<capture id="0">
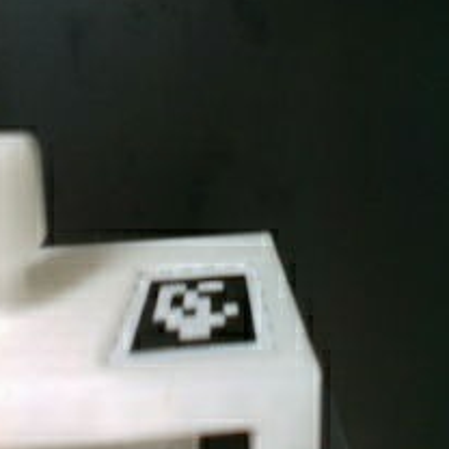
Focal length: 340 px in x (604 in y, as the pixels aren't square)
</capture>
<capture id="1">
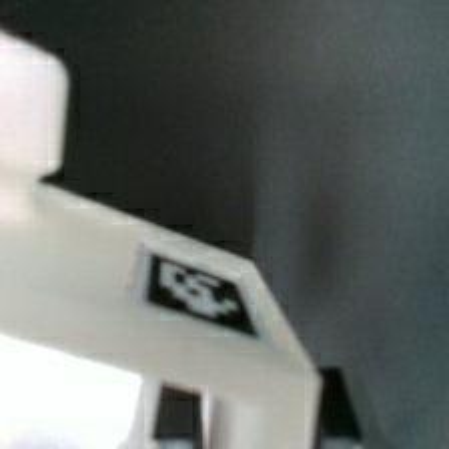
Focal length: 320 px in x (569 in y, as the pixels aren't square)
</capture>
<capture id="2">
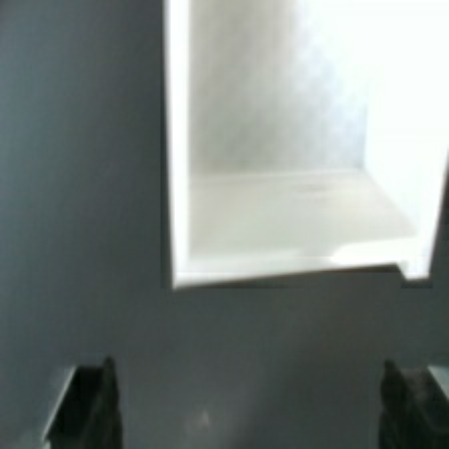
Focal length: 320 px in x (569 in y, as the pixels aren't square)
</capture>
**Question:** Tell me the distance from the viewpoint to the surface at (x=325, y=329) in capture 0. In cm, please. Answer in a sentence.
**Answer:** I'd say 15 cm.

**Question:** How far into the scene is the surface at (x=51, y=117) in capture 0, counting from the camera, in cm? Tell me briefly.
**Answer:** 13 cm or so.

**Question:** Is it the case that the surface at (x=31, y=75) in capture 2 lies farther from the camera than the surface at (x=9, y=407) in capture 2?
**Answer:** no

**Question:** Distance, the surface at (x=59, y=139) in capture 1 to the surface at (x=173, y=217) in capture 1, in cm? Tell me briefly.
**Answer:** 3 cm

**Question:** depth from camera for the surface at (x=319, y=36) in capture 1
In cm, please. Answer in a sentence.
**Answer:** The depth is 9 cm.

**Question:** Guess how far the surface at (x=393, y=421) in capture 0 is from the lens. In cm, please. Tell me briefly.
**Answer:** Around 16 cm.

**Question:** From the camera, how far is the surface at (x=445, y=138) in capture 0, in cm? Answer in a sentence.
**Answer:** I'd say 14 cm.

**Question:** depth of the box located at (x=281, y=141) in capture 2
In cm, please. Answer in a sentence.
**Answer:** The depth is 13 cm.

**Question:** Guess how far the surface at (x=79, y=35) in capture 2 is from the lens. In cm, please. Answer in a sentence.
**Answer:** It's roughly 12 cm from the lens.

